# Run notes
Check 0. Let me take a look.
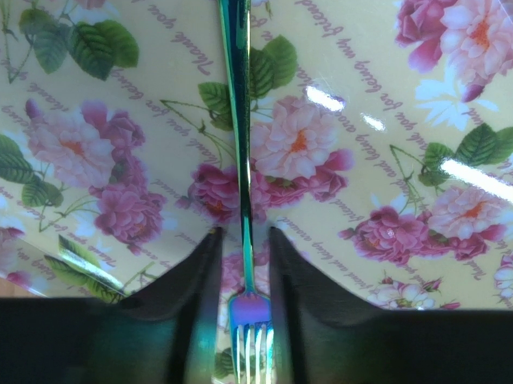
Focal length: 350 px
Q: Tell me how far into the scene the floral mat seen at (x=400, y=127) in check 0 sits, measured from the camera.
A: 12.6 centimeters
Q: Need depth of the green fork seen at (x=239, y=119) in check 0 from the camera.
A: 12.1 centimeters
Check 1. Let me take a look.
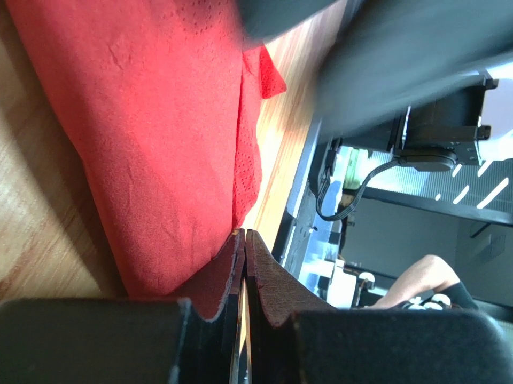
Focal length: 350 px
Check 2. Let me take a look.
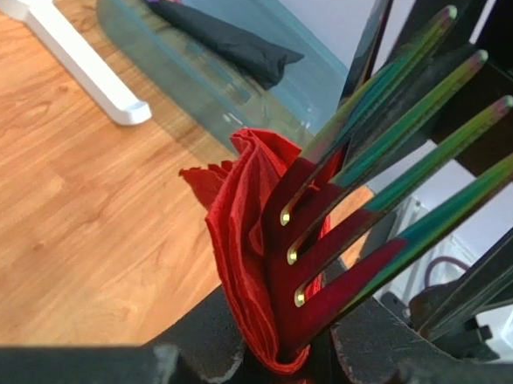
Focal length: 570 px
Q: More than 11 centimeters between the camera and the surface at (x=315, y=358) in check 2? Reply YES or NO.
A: NO
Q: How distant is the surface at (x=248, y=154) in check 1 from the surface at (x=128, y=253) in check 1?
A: 7.7 centimeters
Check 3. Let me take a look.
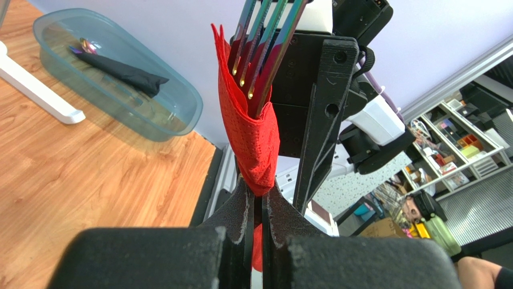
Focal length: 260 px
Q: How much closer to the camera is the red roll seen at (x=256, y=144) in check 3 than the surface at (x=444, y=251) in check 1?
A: 392.1 centimeters
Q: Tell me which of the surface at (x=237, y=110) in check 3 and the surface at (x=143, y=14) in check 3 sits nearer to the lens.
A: The surface at (x=237, y=110) in check 3
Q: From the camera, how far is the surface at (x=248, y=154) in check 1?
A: 14.5 centimeters
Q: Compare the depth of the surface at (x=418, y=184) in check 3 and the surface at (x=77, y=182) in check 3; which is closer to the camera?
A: The surface at (x=77, y=182) in check 3
